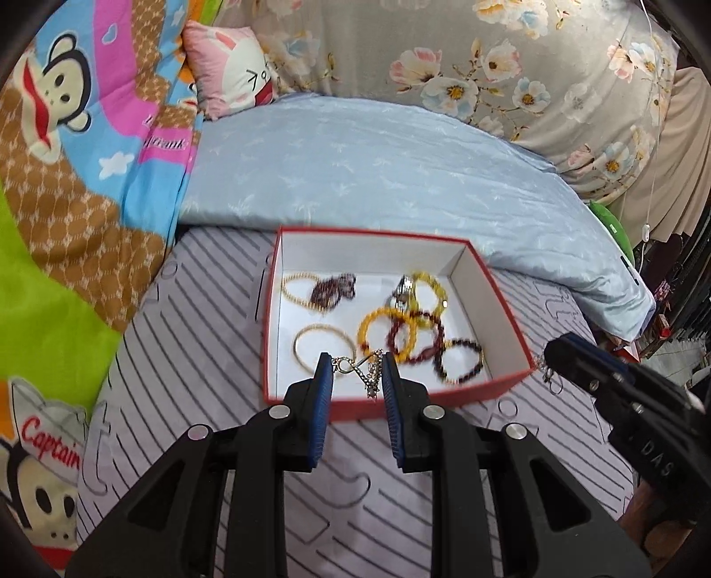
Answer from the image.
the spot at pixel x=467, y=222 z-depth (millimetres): 400
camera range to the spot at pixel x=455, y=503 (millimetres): 44
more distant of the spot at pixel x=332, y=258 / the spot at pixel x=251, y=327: spot at pixel x=332, y=258
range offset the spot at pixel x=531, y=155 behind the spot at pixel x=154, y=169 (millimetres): 571
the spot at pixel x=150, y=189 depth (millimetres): 296
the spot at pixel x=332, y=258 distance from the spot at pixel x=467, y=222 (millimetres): 234
